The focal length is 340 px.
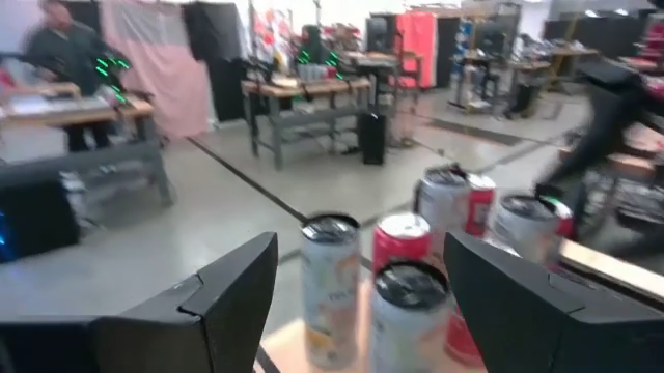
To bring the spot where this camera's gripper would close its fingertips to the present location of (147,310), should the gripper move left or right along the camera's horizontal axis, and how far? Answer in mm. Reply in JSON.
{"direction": "left", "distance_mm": 43}

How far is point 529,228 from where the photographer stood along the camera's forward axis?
32.7 cm

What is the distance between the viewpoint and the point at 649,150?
58.33 inches

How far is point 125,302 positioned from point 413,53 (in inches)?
203.87

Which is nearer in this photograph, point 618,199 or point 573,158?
point 573,158

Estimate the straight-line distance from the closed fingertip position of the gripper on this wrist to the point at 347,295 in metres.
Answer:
0.21

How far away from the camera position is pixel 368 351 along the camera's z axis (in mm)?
258

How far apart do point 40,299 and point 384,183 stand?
2635 mm

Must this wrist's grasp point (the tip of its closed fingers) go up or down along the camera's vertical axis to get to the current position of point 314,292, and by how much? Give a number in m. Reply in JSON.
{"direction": "down", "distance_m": 0.074}

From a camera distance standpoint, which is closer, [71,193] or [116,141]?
[71,193]

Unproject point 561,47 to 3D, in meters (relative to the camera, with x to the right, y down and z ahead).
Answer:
(3.573, -2.235, 5.215)

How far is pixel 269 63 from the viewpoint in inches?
139.14

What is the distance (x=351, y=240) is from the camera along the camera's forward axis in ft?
0.96

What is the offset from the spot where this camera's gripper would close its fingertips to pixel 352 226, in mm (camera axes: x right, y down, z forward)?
(7, 15, 201)

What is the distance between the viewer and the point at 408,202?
2.91m

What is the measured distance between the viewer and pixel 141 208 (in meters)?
2.87

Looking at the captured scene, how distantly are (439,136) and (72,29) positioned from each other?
4083 mm

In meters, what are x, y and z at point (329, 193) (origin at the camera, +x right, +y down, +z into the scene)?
(-0.043, 0.035, 3.085)

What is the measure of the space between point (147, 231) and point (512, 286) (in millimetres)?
2863

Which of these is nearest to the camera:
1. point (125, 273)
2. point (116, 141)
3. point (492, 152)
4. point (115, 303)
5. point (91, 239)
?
point (115, 303)

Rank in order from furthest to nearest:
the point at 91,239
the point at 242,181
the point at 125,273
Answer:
the point at 242,181
the point at 91,239
the point at 125,273

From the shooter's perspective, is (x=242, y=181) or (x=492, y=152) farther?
(x=492, y=152)

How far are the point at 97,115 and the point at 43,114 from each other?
0.29 meters

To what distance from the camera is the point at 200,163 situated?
12.821ft

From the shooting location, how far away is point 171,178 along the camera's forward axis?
3.48 meters

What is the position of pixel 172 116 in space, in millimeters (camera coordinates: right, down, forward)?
(-2337, -1056, 4844)

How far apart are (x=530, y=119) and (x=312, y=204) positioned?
417.2 cm
